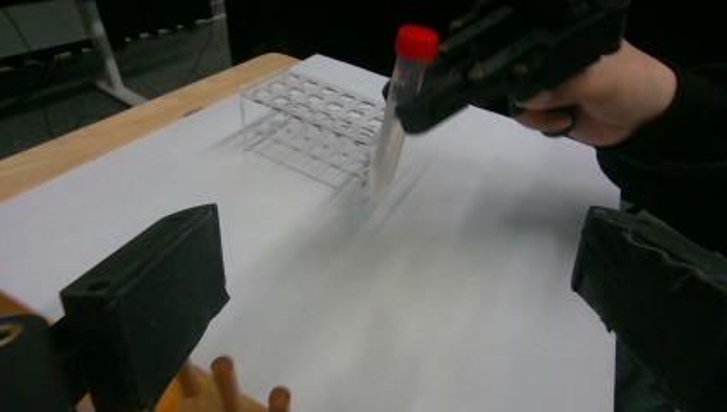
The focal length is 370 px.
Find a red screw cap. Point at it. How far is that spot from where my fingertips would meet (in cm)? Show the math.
Where the fingertips would meet: at (395, 231), depth ≈ 11.4 cm
Red screw cap: at (417, 38), depth ≈ 19.0 cm
Ahead = object depth - fingertip depth = 19.0 - 11.4 = 7.6 cm
Right of the fingertips ≈ 1.8 cm
Down from the fingertips ≈ -9.3 cm
Distance = sqrt(ahead^2 + right^2 + down^2) = sqrt(7.6^2 + 1.8^2 + (-9.3)^2) = 12.1 cm
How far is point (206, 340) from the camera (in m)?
0.254
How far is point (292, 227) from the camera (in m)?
0.342
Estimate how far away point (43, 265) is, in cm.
28.3
